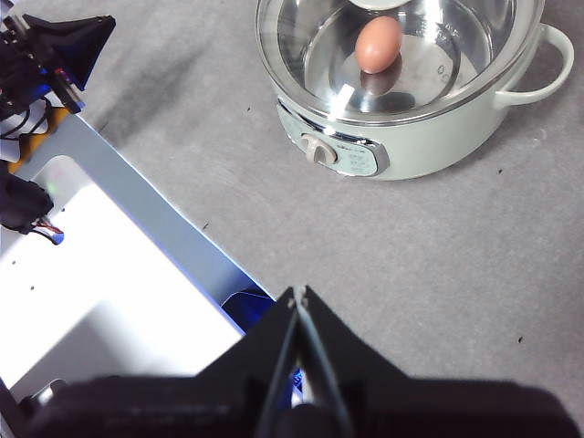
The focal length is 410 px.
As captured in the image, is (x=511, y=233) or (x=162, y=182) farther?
(x=162, y=182)

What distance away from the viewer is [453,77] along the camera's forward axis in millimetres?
431

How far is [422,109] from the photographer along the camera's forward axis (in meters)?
0.320

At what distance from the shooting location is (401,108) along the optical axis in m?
0.433

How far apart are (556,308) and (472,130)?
0.593 ft

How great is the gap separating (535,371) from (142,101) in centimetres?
55.5

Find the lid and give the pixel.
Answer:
[401, 55]

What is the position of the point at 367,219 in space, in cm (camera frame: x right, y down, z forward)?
(7.4, 0.2, 44.5)

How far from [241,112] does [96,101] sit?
22.4 centimetres

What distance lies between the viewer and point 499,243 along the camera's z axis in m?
0.406

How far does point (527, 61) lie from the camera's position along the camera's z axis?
0.325m

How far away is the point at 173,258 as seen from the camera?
1.581ft

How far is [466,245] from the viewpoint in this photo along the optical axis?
0.412 m

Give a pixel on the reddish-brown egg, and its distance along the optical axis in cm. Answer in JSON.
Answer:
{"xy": [379, 44], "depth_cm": 40.7}

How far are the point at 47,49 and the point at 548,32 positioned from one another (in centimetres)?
45.1

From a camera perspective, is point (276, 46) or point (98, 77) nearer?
point (276, 46)

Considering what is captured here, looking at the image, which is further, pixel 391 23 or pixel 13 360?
pixel 13 360

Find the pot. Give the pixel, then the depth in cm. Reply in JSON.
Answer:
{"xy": [429, 128], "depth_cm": 33.0}

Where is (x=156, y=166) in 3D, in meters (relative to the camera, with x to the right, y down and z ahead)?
(-0.183, -0.066, 0.530)

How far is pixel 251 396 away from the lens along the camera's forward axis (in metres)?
0.060
